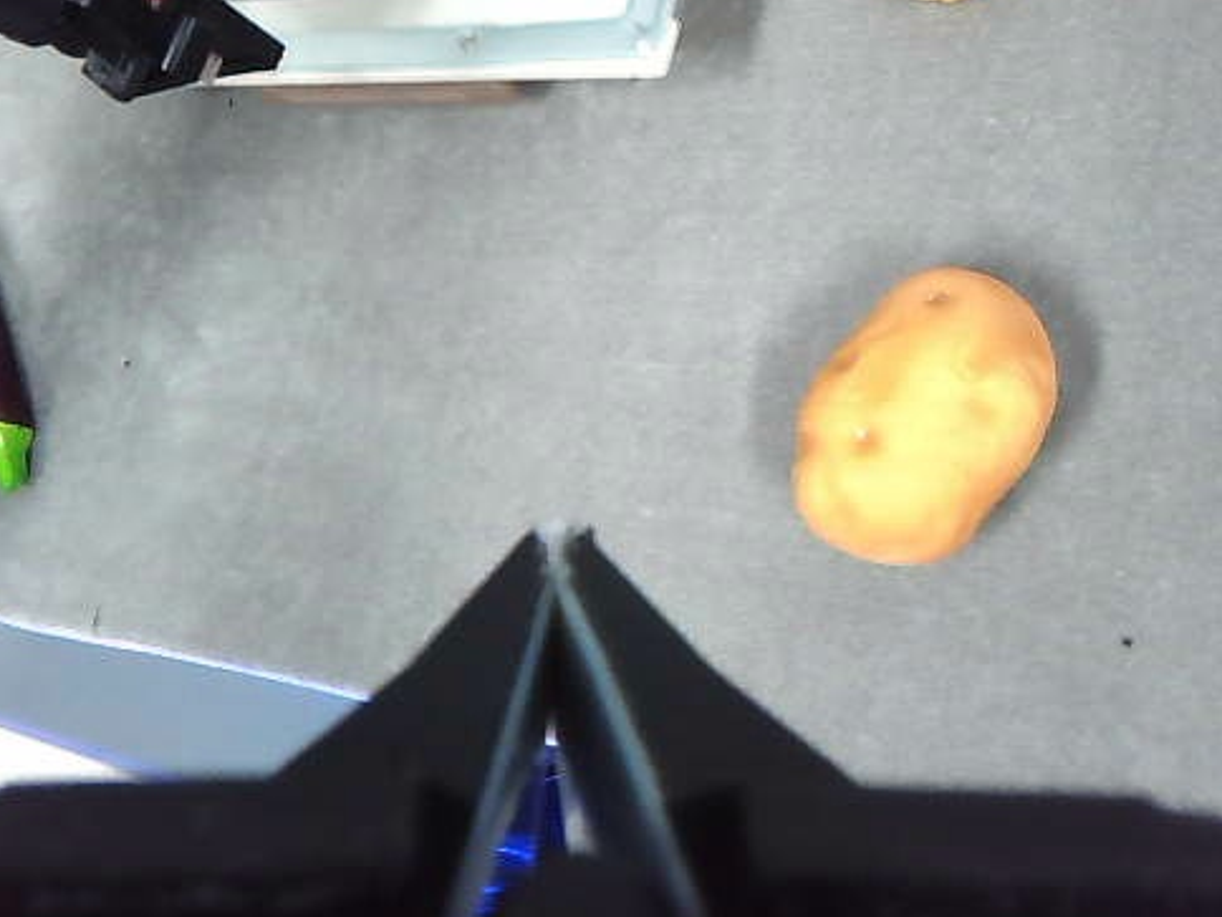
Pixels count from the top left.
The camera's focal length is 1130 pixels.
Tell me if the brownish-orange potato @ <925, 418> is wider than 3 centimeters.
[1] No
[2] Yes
2

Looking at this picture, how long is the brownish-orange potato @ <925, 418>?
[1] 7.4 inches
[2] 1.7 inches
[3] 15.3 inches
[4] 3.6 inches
4

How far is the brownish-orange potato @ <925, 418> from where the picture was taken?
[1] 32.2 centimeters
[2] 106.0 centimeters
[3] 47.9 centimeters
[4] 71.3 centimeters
1

